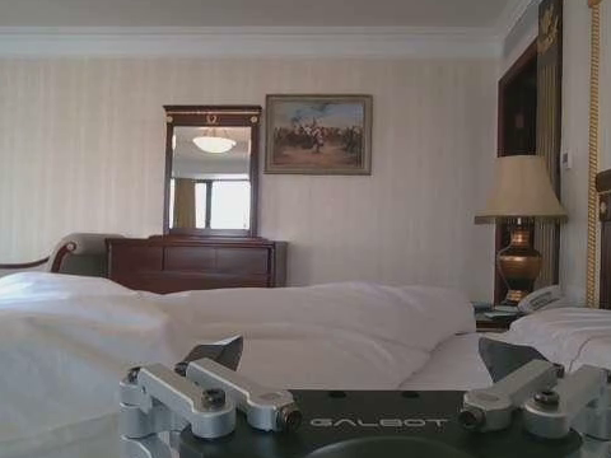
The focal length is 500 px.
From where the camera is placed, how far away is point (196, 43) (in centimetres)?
371.5

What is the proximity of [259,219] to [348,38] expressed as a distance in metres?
1.455

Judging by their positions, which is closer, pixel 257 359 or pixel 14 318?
pixel 14 318

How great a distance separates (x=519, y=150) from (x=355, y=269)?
4.538 feet

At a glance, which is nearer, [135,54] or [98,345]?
[98,345]

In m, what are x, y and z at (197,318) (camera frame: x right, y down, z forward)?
(-0.173, 0.146, 0.819)

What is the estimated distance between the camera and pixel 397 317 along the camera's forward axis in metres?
1.093

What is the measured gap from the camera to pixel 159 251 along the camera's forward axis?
3.256 meters

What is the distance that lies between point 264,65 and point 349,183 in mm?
1065

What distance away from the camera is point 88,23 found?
3.679 meters

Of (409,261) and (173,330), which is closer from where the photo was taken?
(173,330)

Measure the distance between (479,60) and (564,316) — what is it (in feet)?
8.288

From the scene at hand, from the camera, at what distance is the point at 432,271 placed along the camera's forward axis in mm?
3493

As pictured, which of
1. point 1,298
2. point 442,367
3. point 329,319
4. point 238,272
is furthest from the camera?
point 238,272

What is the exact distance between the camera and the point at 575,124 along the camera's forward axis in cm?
215.3

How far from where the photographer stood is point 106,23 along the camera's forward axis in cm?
366.3

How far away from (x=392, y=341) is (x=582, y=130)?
1612 mm

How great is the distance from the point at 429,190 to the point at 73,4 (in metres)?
2.706

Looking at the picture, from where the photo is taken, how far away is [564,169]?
227.2 cm

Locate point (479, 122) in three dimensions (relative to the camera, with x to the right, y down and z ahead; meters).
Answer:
(1.235, -0.755, 3.474)

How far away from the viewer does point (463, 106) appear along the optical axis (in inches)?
137.35

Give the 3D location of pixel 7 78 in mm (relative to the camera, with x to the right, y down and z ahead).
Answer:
(-2230, -1131, 3870)

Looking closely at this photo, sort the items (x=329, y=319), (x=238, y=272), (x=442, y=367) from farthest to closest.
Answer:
(x=238, y=272), (x=442, y=367), (x=329, y=319)
